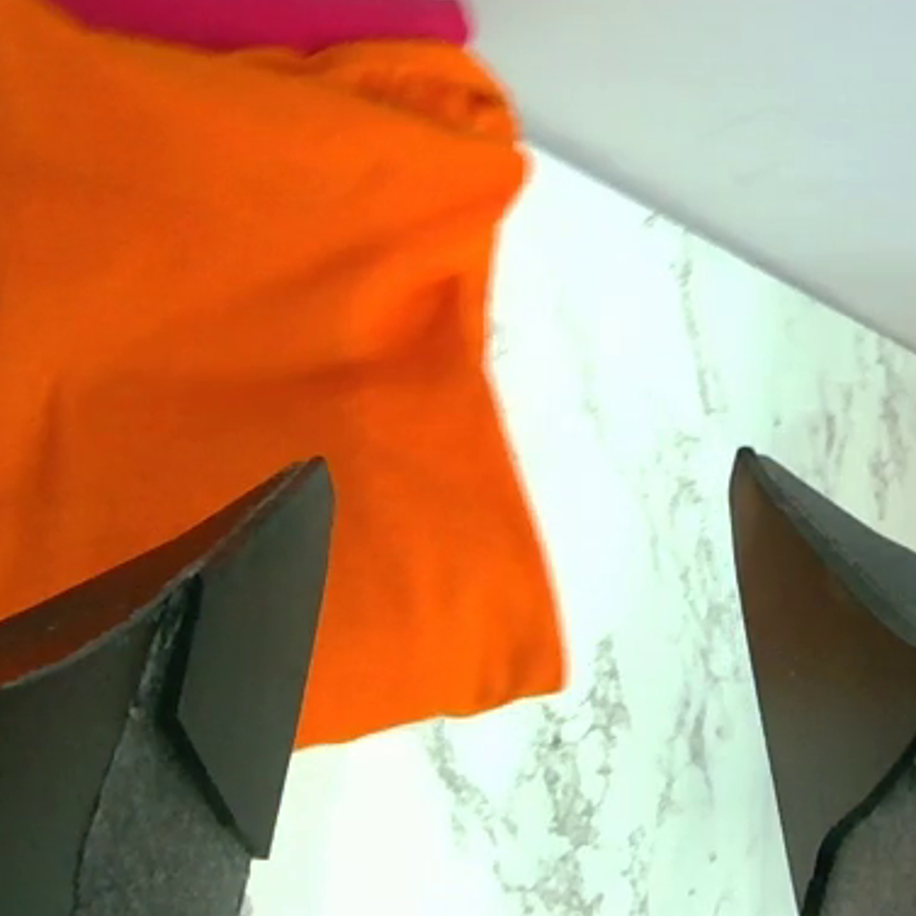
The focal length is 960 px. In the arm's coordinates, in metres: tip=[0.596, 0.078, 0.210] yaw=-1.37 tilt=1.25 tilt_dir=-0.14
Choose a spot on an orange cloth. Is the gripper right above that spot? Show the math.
Orange cloth: pixel (151, 275)
Going straight down, the gripper lands at: (75, 522)
Error right in the image ~ -0.019 m (measured parallel to the ground, though from here the point appears right of the landing spot)
Error up in the image ~ 0.052 m
Image right, in the arm's axes = (cos(yaw), sin(yaw)) = (cos(-1.37), sin(-1.37)) = (0.199, -0.980)
Image up, in the arm's axes = (-sin(yaw), cos(yaw)) = (0.980, 0.199)
Move = error right * image right + error up * image up = -0.019 * (0.199, -0.980) + 0.052 * (0.980, 0.199) = (0.047, 0.029) m
New position = tip + move = (0.596, 0.078) + (0.047, 0.029) = (0.643, 0.107) m
Distance to move = sqrt(0.047**2 + 0.029**2) = 0.055 m
Lined up (within 0.02 m)? 0.055 >= 0.02, so no
